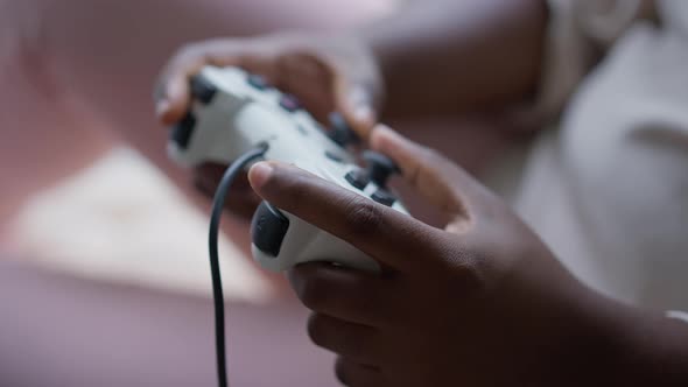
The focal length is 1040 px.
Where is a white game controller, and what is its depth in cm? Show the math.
Location: (289, 141)
Opposite edges: (194, 78), (378, 267)
Span in pixels = sqrt((378 - 194)^2 + (267 - 78)^2) = 264 px
Actual span: about 12.8 cm
Distance from the camera = focal length * actual span / span in pixels = 1040 * 12.8 / 264 = 50.4 cm
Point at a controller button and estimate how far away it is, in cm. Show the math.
Location: (268, 229)
Opposite edges: (266, 202), (271, 255)
Span in pixels = sqrt((271 - 266)^2 + (255 - 202)^2) = 53 px
Actual span: about 2.3 cm
Distance from the camera = focal length * actual span / span in pixels = 1040 * 2.3 / 53 = 45.1 cm
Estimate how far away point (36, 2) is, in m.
0.645
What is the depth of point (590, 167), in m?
0.571
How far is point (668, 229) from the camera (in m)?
0.531
